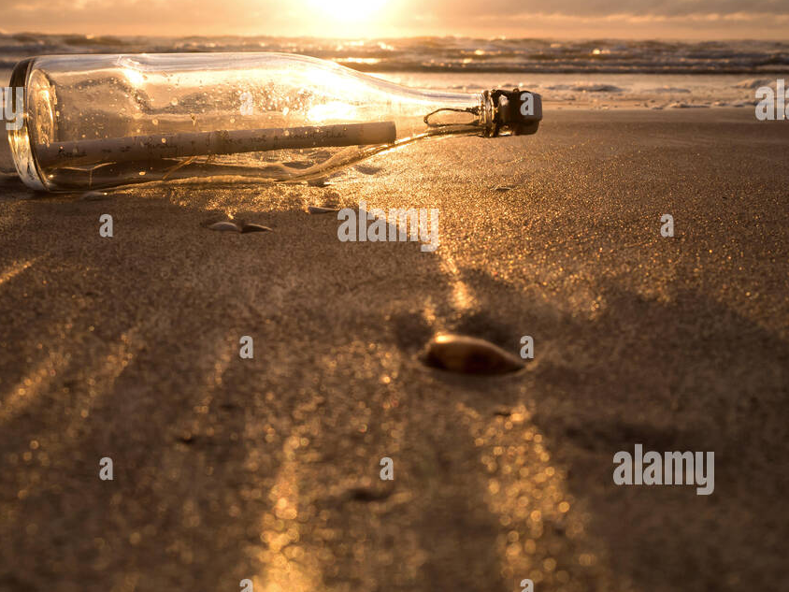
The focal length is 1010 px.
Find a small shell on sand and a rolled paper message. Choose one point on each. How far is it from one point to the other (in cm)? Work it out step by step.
Small shell on sand: at (469, 356), depth ≈ 31.3 cm
Rolled paper message: at (219, 143), depth ≈ 51.8 cm
Gap across the image ≈ 14.4 cm
Depth gap = 51.8 - 31.3 = 20.5 cm
Distance = √(gap across the image² + depth gap²) = √(14.4² + 20.5²) = 25.1 cm
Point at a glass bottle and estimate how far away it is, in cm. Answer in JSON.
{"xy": [228, 119], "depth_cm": 52.8}
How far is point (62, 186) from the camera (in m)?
0.511
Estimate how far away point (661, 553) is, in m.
0.247
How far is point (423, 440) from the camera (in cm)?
28.1
